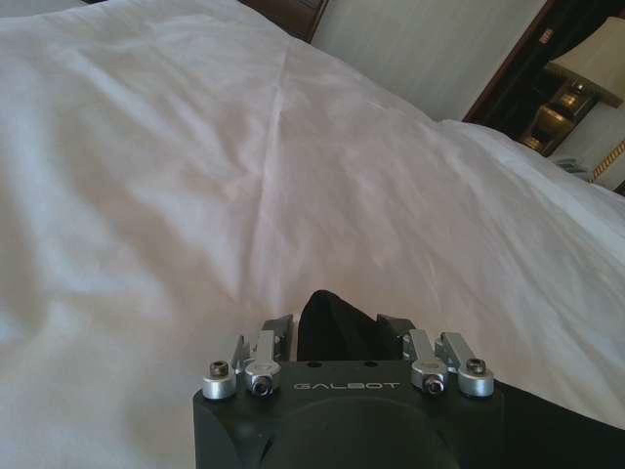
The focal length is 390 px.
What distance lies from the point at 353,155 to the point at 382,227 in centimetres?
16.5

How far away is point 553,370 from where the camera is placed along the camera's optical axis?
1.153ft

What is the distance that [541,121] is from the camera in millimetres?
2159

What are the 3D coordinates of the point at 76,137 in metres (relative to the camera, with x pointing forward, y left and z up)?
(0.263, 0.164, 0.071)

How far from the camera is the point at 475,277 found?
41.1cm

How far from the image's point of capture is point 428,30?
2.992 metres

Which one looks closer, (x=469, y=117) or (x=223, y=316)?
(x=223, y=316)

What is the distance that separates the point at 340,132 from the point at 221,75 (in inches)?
7.19

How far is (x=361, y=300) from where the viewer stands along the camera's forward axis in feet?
0.888

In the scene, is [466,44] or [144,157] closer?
[144,157]

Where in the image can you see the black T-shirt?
(337, 327)

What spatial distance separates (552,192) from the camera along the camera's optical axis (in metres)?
1.020

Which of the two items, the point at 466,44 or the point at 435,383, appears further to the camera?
the point at 466,44

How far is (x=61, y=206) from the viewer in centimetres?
20.8

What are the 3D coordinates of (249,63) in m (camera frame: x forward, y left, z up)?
(0.617, 0.105, 0.282)

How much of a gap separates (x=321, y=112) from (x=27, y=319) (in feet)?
1.705

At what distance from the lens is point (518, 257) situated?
0.523 m

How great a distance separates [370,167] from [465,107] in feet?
10.776
